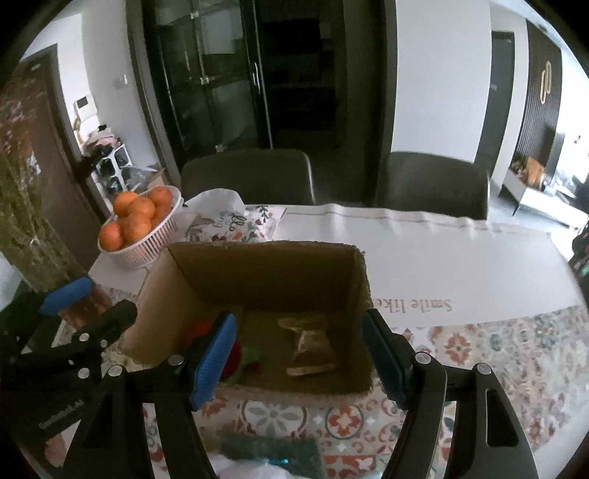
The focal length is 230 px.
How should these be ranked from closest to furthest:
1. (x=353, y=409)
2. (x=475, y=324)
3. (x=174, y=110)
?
(x=353, y=409)
(x=475, y=324)
(x=174, y=110)

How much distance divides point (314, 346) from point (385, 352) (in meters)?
0.196

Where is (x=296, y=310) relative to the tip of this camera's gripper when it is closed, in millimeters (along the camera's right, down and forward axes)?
(-3, 47, 198)

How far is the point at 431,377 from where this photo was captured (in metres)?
0.062

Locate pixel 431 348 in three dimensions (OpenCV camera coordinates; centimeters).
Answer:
(20.2, 14.3, 28.0)

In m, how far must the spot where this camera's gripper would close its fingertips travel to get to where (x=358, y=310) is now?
0.115

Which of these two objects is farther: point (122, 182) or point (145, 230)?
point (122, 182)

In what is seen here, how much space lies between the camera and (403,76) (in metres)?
0.797

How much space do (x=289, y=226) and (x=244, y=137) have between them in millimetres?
1129

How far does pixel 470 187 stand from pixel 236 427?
0.755 m

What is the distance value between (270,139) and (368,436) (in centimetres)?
150.5

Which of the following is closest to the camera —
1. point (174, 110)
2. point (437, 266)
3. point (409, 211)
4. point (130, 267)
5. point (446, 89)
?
point (437, 266)

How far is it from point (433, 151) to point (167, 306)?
4.729 feet

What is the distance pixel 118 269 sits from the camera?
0.439 meters

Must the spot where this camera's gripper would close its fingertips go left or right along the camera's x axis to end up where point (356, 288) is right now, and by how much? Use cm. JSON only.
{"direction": "right", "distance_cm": 6.1}

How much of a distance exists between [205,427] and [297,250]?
0.273 meters

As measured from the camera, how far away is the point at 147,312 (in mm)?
207

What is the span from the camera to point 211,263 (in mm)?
264

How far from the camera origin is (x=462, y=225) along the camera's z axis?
45.1cm

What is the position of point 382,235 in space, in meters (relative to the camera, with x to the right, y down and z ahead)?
(0.176, -0.038, 0.448)

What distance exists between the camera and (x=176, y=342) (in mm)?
258

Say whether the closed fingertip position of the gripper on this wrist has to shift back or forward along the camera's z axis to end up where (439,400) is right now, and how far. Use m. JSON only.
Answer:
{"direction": "back", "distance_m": 0.077}

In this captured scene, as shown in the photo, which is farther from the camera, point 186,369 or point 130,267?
point 130,267

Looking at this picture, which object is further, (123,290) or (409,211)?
(409,211)

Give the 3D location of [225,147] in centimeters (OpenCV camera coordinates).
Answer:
(-49.8, -72.8, 137.7)

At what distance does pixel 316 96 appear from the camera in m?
1.138

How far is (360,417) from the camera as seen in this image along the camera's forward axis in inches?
9.02
